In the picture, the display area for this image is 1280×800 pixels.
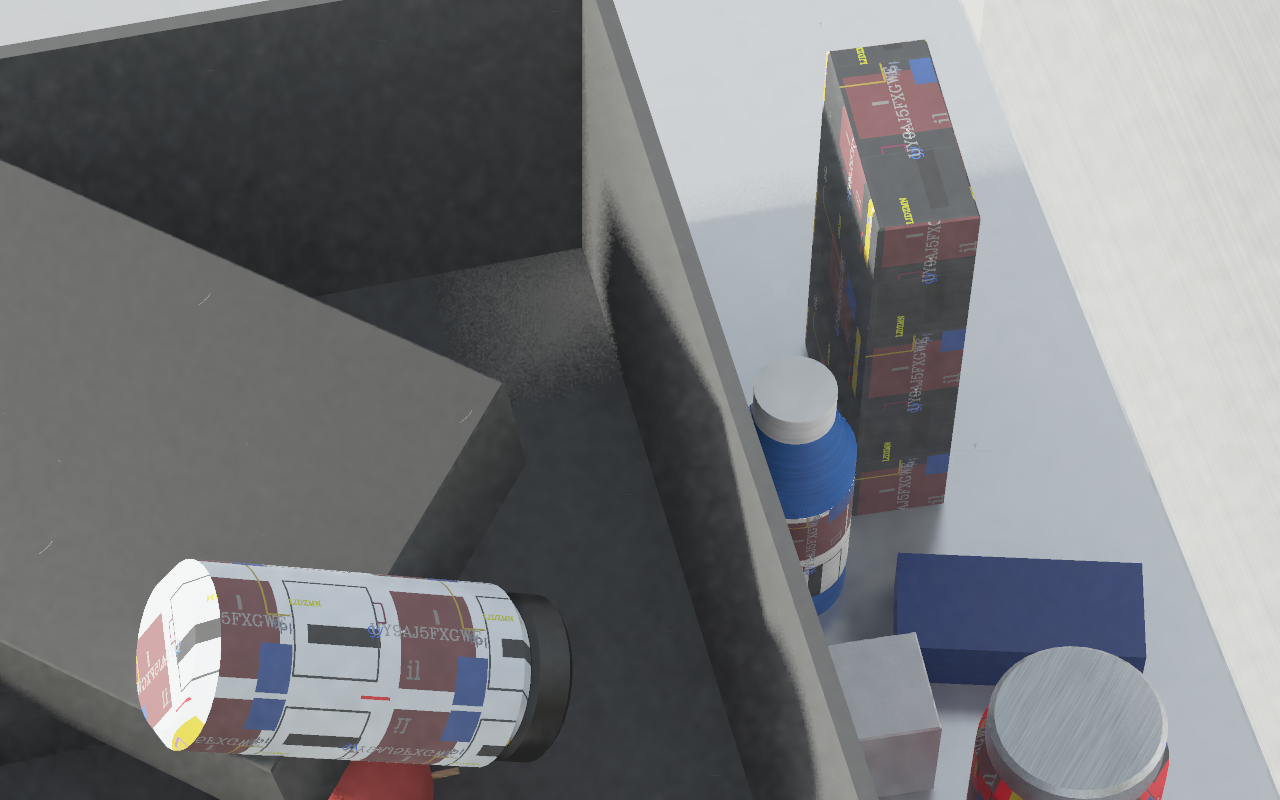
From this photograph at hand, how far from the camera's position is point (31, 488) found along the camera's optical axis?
1.248m

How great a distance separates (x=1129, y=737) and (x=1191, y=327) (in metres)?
0.833

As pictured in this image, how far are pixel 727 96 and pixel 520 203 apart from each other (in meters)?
0.130

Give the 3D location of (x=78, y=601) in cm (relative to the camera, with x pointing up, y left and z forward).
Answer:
(-6.6, 18.3, 122.8)

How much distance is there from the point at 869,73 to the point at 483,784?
0.293 metres

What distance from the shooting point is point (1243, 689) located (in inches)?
81.37

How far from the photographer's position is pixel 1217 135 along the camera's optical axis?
193.7 cm

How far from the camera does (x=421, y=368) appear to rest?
125.6cm

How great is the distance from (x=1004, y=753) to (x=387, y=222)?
38.2cm

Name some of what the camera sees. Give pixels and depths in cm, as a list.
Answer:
- box (891, 268): 132.8 cm

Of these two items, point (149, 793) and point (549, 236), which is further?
point (549, 236)

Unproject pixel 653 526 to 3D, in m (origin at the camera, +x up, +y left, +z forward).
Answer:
(-0.048, -0.005, 1.440)

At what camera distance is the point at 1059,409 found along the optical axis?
1.480 m

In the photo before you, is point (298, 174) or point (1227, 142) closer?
point (298, 174)

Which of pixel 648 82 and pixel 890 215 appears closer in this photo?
pixel 890 215

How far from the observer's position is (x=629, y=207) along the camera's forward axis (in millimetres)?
1390

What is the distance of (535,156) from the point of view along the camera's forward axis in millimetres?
1471

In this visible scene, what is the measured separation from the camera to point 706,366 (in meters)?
1.294
